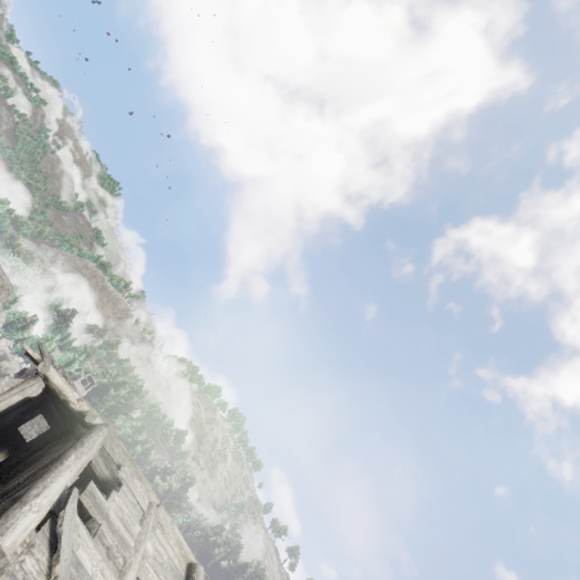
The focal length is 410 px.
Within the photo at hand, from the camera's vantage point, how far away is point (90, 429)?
11.0 metres

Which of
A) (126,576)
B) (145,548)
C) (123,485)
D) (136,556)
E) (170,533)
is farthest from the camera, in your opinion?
(170,533)

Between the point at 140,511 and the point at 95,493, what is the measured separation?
183 cm

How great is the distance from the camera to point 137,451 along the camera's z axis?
262 ft

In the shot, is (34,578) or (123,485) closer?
(34,578)

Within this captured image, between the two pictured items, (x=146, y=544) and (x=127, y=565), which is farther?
(x=146, y=544)

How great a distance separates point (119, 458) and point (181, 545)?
2.95 meters

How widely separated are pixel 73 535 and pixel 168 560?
3.71 m

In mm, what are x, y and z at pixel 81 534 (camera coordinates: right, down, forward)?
(-4190, 4810, 8122)

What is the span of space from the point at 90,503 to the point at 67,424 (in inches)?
206

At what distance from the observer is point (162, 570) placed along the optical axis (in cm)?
1001

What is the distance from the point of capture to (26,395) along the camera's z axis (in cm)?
1061

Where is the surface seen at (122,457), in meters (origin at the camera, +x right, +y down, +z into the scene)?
(-4.70, 4.58, 11.27)

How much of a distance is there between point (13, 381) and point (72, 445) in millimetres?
31293

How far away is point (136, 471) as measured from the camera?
37.3 feet

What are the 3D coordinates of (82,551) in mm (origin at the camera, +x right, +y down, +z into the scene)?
(-4049, 4996, 7915)

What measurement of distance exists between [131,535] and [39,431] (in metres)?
32.7

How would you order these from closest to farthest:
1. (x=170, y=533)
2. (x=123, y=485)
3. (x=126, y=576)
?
(x=126, y=576) → (x=123, y=485) → (x=170, y=533)

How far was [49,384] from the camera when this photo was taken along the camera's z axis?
35.9 feet

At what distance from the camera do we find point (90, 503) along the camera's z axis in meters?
8.98

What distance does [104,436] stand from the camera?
35.9 feet

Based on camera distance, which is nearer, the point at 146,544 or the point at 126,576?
the point at 126,576

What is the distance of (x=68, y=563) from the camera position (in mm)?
7240
